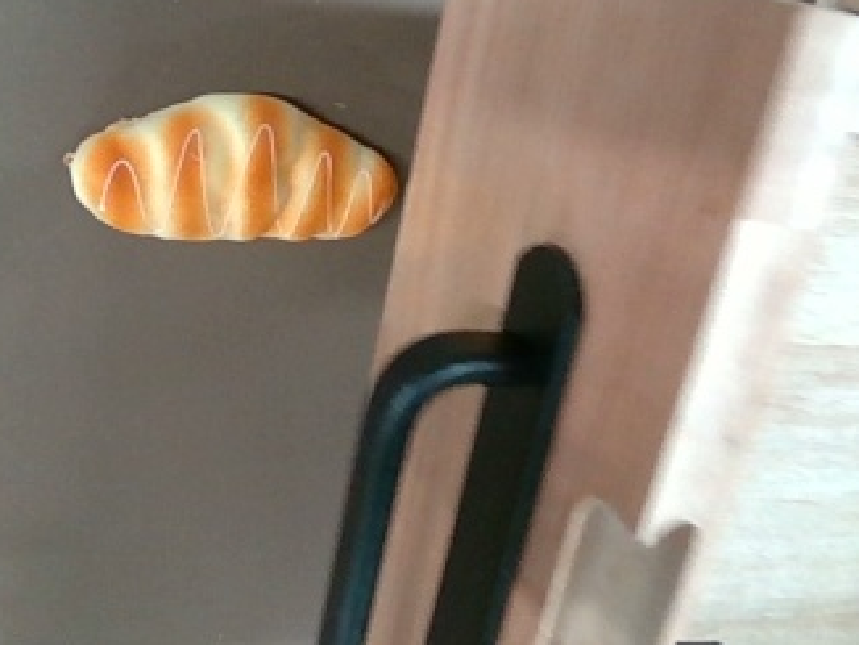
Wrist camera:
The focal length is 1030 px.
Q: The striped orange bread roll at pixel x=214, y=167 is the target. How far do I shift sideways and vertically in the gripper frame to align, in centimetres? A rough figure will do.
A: 8 left, 6 up
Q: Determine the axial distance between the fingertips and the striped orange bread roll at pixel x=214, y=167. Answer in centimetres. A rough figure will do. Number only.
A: 26
